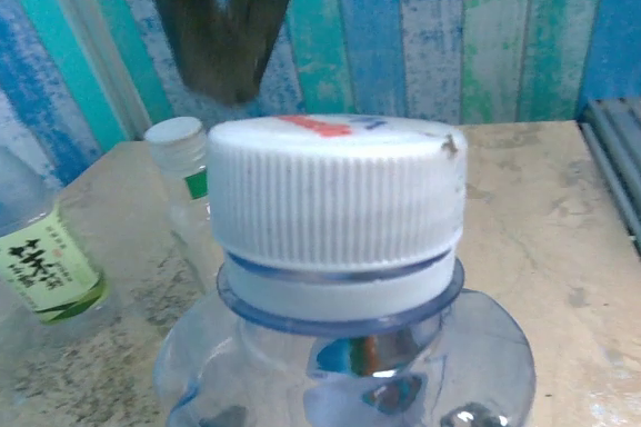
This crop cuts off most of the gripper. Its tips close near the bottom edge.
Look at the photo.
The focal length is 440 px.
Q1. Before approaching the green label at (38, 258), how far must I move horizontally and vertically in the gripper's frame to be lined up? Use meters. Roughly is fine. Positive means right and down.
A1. [-0.24, 0.07]

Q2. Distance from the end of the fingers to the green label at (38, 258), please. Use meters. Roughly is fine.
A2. 0.33

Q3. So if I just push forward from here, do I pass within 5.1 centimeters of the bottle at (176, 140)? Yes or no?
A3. no

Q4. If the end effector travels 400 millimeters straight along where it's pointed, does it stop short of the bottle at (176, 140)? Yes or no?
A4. no

